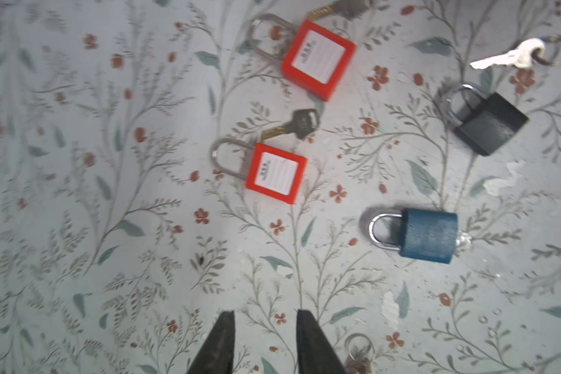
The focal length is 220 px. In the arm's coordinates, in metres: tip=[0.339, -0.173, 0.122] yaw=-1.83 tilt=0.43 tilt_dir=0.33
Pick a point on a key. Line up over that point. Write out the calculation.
Key: at (303, 124)
Going straight down, the gripper lands at: (295, 237)
Offset right in the image ≈ 0.007 m
Offset up in the image ≈ 0.097 m
Image right, in the arm's axes = (cos(yaw), sin(yaw)) = (cos(-1.83), sin(-1.83)) = (-0.256, -0.967)
Image up, in the arm's axes = (-sin(yaw), cos(yaw)) = (0.967, -0.256)
Move = offset right × image right + offset up × image up = 0.007 × (-0.256, -0.967) + 0.097 × (0.967, -0.256) = (0.092, -0.032) m
Target = tip + move = (0.339, -0.173) + (0.092, -0.032) = (0.431, -0.205) m
Length of the move = √(0.092² + (-0.032)²) = 0.097 m
Lined up before the move (within 0.02 m)? 0.097 ≥ 0.02, so no
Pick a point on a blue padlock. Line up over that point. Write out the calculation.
Blue padlock: at (427, 234)
Going straight down, the gripper lands at: (295, 237)
Offset right in the image ≈ 0.104 m
Offset up in the image ≈ 0.013 m
Image right, in the arm's axes = (cos(yaw), sin(yaw)) = (cos(-1.83), sin(-1.83)) = (-0.256, -0.967)
Image up, in the arm's axes = (-sin(yaw), cos(yaw)) = (0.967, -0.256)
Move = offset right × image right + offset up × image up = 0.104 × (-0.256, -0.967) + 0.013 × (0.967, -0.256) = (-0.014, -0.104) m
Target = tip + move = (0.339, -0.173) + (-0.014, -0.104) = (0.325, -0.277) m
Length of the move = √((-0.014)² + (-0.104)²) = 0.105 m
Lined up before the move (within 0.02 m)? 0.105 ≥ 0.02, so no
